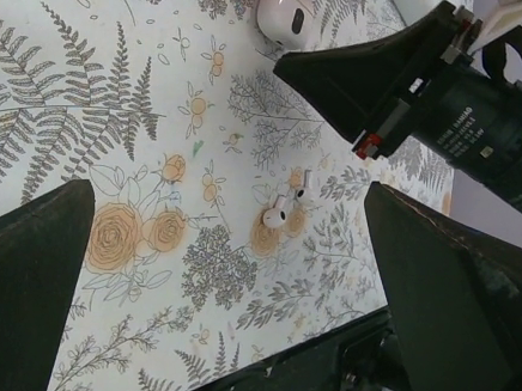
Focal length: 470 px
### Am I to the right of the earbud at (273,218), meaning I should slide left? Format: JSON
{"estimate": false}

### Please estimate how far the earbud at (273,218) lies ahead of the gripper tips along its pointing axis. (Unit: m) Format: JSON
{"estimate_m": 0.102}

